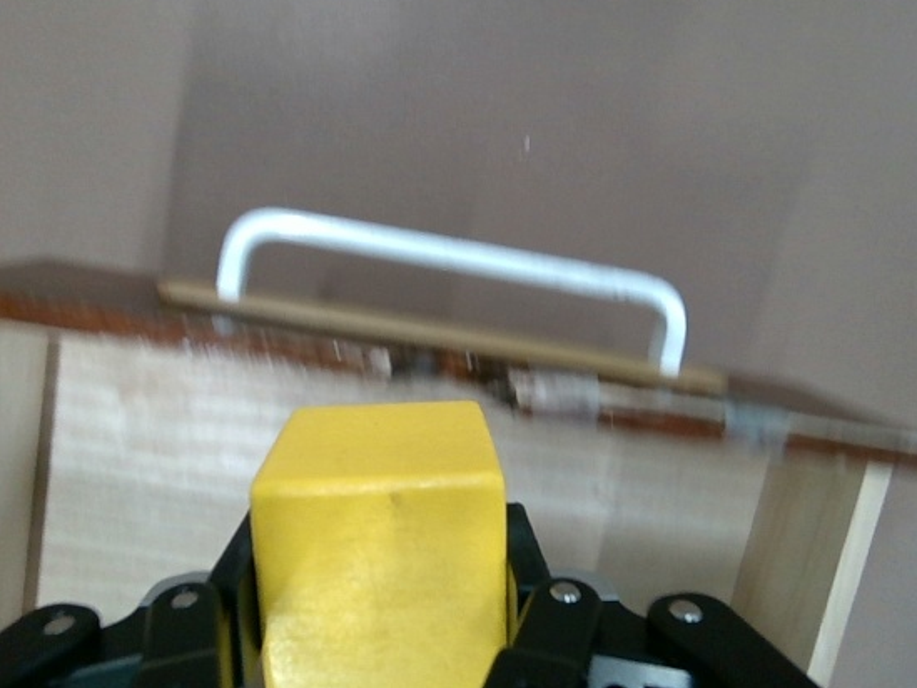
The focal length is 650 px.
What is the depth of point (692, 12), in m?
0.35
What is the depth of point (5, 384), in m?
0.22
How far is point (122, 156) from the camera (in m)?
0.35
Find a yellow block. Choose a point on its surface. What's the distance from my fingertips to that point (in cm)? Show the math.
Where the fingertips would meet: pixel (387, 533), depth ≈ 16.4 cm
Yellow block: pixel (379, 528), depth ≈ 12.9 cm
Forward = object depth - fingertip depth = 12.9 - 16.4 = -3.5 cm
Right of the fingertips ≈ 0.1 cm
Down from the fingertips ≈ -1.4 cm
Distance = sqrt(forward^2 + right^2 + down^2) = sqrt((-3.5)^2 + 0.1^2 + (-1.4)^2) = 3.8 cm
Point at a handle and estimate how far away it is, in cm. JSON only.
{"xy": [456, 254], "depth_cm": 22.3}
